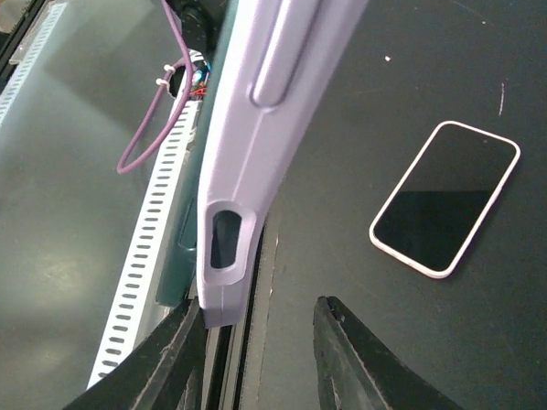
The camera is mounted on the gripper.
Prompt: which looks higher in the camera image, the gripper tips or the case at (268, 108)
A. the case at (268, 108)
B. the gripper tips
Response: A

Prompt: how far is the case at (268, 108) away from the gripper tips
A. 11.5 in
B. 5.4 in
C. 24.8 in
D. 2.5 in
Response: D

